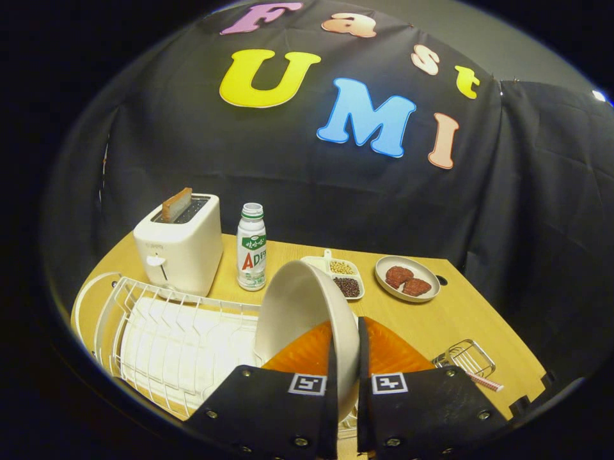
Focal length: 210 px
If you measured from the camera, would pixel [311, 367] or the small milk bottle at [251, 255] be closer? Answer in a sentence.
Between pixel [311, 367] and the small milk bottle at [251, 255], the one closer to the camera is pixel [311, 367].
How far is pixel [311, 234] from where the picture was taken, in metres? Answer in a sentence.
The estimated depth of pixel [311, 234] from the camera is 0.819 m.
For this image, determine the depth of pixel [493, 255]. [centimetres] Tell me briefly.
Pixel [493, 255] appears at a camera distance of 74.3 cm.
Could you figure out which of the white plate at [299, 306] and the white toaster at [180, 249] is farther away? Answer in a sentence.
Checking the white plate at [299, 306] against the white toaster at [180, 249], the farther from the camera turns out to be the white toaster.
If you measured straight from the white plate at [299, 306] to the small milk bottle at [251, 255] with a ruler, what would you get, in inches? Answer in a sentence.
The 3D distance between the white plate at [299, 306] and the small milk bottle at [251, 255] comes to 7.5 in.
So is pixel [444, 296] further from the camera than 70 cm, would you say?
no
